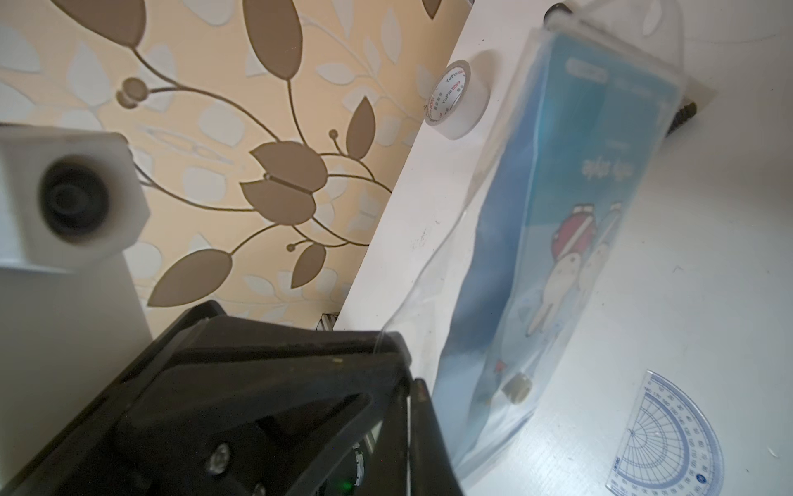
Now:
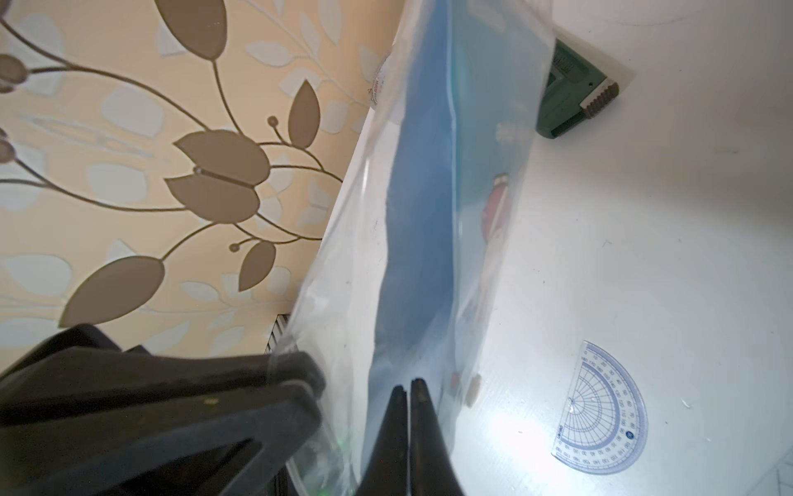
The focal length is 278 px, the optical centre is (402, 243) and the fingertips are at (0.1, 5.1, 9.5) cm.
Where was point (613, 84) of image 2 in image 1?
[690, 104]
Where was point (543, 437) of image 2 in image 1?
[596, 467]
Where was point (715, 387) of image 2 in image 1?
out of view
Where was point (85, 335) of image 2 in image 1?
[214, 309]
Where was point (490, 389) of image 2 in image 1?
[539, 409]
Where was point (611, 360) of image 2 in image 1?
[680, 394]
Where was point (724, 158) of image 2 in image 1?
out of view
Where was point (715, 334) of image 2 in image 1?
out of view
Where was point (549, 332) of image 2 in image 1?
[608, 357]
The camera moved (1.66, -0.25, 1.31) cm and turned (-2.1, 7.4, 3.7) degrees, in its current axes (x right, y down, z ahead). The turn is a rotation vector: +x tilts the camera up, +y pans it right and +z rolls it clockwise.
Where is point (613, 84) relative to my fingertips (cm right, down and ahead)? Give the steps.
Match in image 1: (690, 104)
Lens distortion: small
With the camera's turn undone = (690, 104) rotated by (2.1, -7.4, -3.7) degrees = (620, 92)
Shift in y = 92 - 84 = 8 px, too small to triangulate
Depth ~ 21.9 cm
Right of the camera ~ 16.6 cm
Down from the camera ~ -11.7 cm
From the fingertips = (right, down, depth) - fingertips = (16.6, -11.7, 21.9) - (0.1, 5.1, 9.5) = (16.5, -16.8, 12.4) cm
Is that point where the fingertips would close? no
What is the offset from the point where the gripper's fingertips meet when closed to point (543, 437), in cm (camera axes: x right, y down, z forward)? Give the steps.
Match in image 1: (596, 467)
Lens distortion: small
With the camera's turn undone = (596, 467) rotated by (2.1, -7.4, -3.7) degrees = (555, 424)
Shift in y = 424 - 437 = -13 px
Pixels from centre = 424 - 243 = 181 px
Depth = (focal length * move down - pixels from centre * move ahead) / shift = (278 * (-0.25) - 181 * 1.31) / (-13) = (-69.5 - 237.11) / (-13) = -306.61 / (-13) = 23.6 cm
Right of the camera ~ 12.0 cm
Down from the camera ~ 15.5 cm
From the fingertips = (right, down, depth) - fingertips = (12.0, 15.5, 23.6) - (0.1, 5.1, 9.5) = (11.9, 10.4, 14.1) cm
Is that point where the fingertips would close? no
